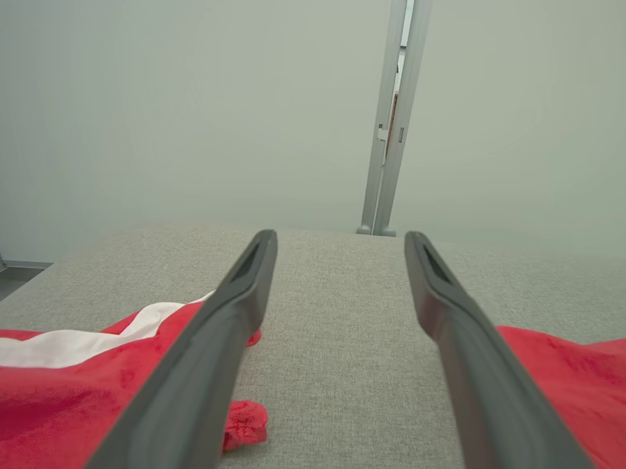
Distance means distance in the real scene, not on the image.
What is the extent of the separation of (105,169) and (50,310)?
587 millimetres

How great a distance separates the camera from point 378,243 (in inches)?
19.26

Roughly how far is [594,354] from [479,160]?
637 millimetres

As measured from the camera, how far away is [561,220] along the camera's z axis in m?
0.830

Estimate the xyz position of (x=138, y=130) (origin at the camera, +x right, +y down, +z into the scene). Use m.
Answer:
(-0.410, -0.246, 0.753)

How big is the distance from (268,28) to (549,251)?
699mm

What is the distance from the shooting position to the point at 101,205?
83.8 cm

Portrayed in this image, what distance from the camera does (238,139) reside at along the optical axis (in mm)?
758

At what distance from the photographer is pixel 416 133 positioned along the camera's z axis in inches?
29.15

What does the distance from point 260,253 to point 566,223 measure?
1.037m

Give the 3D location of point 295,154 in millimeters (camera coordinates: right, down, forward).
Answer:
(-43, -197, 772)

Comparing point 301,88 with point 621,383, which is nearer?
point 621,383

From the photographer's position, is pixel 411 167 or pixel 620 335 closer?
pixel 620 335

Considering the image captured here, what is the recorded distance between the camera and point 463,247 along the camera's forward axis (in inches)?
19.60

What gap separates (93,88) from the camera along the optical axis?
712mm

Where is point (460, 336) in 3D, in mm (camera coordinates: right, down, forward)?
(33, 23, 70)

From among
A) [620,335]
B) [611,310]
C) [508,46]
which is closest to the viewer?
[620,335]

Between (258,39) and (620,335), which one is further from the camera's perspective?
(258,39)

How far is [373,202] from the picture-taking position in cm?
82.6

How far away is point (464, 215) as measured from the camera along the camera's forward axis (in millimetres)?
831

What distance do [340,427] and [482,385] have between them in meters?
0.200

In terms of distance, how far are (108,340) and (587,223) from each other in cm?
110.1

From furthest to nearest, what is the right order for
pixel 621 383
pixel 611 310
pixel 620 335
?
pixel 611 310, pixel 620 335, pixel 621 383
